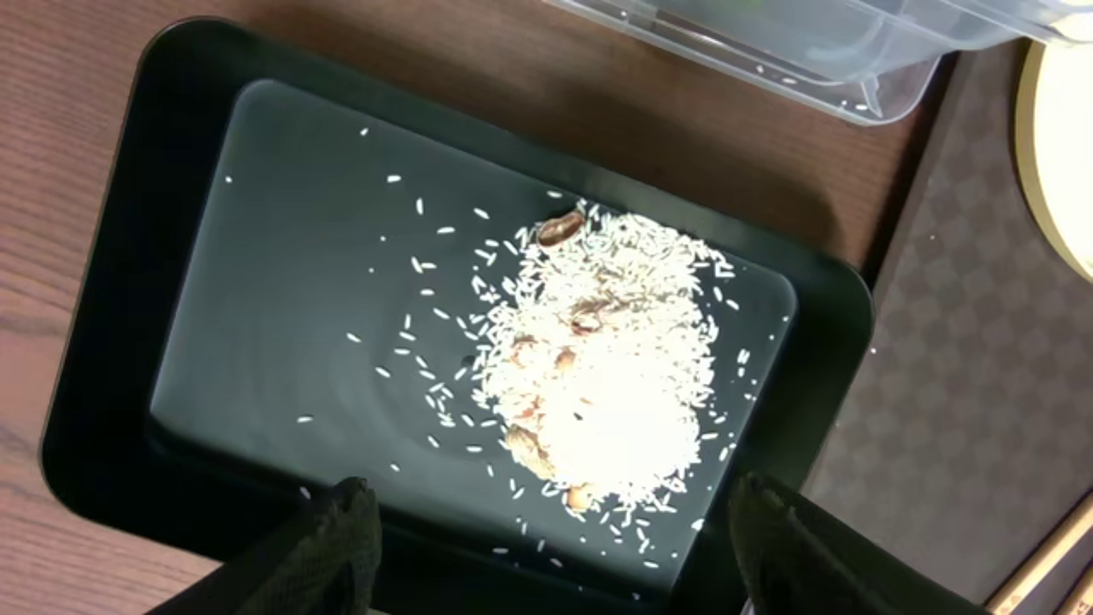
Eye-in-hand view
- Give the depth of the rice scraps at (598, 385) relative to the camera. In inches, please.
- 9.2 inches from the camera.
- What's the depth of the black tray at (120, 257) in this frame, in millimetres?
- Somewhere near 197 millimetres.
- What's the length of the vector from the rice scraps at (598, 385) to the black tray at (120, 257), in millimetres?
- Roughly 186 millimetres.
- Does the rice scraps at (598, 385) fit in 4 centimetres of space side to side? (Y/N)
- N
